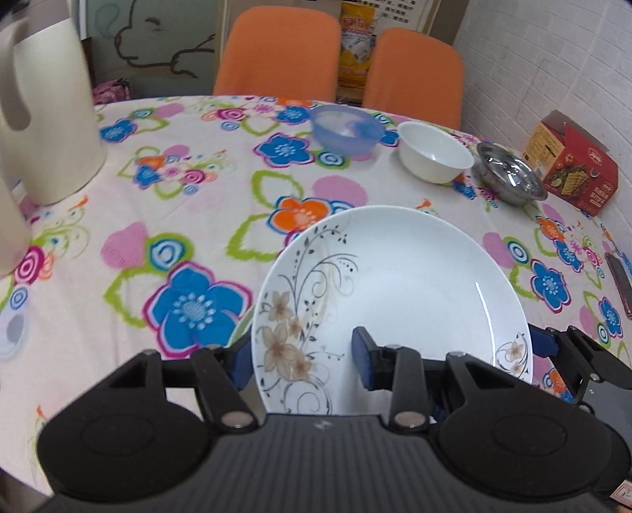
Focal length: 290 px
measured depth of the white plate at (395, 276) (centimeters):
18.8
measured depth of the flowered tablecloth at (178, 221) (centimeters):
25.8
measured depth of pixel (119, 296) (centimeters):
19.9
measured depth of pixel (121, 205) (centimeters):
25.5
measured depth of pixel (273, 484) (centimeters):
4.1
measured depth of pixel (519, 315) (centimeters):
16.4
